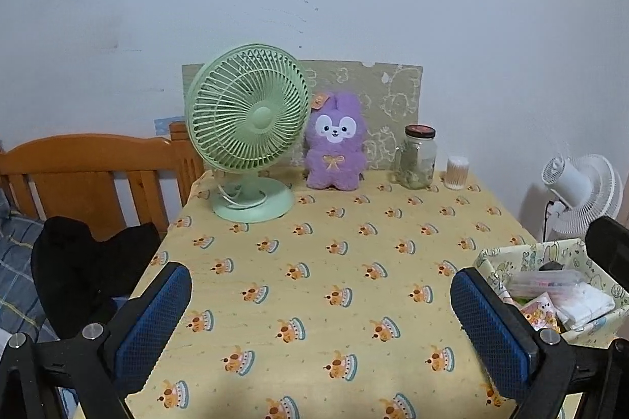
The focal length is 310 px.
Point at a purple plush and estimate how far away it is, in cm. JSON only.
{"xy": [334, 133], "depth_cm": 68.3}
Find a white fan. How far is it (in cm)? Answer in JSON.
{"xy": [585, 184], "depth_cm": 66.1}
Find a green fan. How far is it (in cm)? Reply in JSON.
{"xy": [246, 101], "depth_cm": 45.4}
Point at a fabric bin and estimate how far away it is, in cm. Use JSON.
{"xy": [509, 257], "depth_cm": 33.7}
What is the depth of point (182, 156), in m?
0.743
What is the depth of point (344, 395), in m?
0.268
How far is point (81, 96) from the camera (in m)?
0.678
